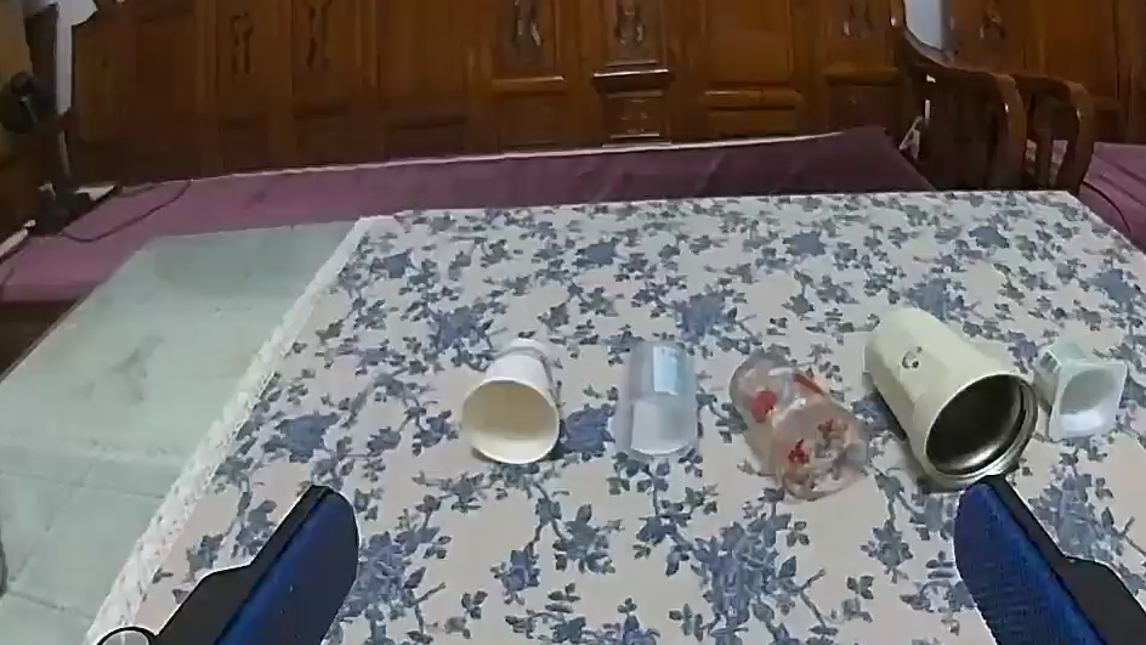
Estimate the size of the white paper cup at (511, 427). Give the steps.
True size ≈ 8.0 cm
Opposite edges: (494, 359), (521, 465)
Apparent size = √((521 − 494)² + (465 − 359)²) = 109 px
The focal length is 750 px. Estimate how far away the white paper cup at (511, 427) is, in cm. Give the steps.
Depth = focal length × true size ÷ apparent size = 750 × 8.0 ÷ 109 = 55.0 cm
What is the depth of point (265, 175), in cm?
151.6
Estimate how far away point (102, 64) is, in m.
1.520
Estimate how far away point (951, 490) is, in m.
0.476
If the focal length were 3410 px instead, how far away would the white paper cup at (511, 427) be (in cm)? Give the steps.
Depth = focal length × true size ÷ apparent size = 3410 × 8.0 ÷ 109 = 250.3 cm
